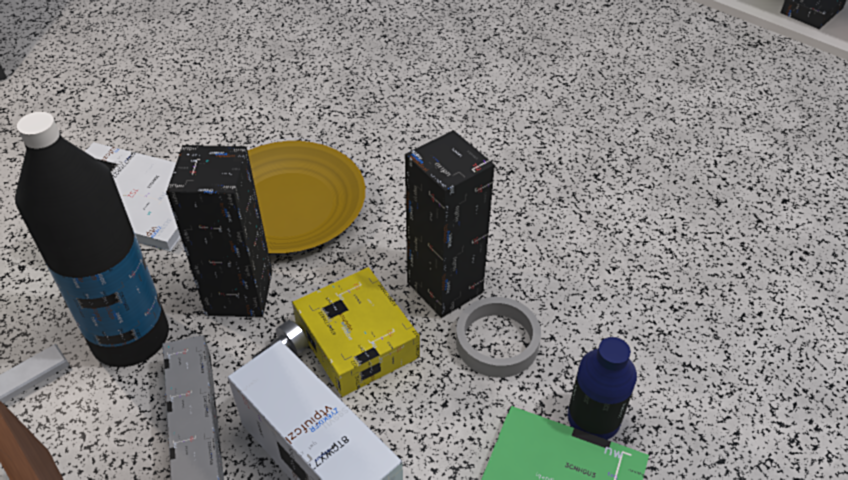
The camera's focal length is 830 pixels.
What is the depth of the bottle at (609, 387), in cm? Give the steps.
True size ~ 5.4 cm
Edge pixels: (576, 376), (631, 395)
Size in pixels = sqrt((631 - 576)**2 + (395 - 376)**2) = 58 px
Depth = focal length * true size / size in pixels = 830 * 5.4 / 58 = 77.3 cm
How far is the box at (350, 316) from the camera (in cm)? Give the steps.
True size ~ 12.0 cm
Edge pixels: (333, 283), (382, 375)
Size in pixels = sqrt((382 - 333)**2 + (375 - 283)**2) = 104 px
Depth = focal length * true size / size in pixels = 830 * 12.0 / 104 = 95.8 cm
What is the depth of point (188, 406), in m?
0.832
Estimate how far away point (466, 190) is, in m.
0.826
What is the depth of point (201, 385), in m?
0.849
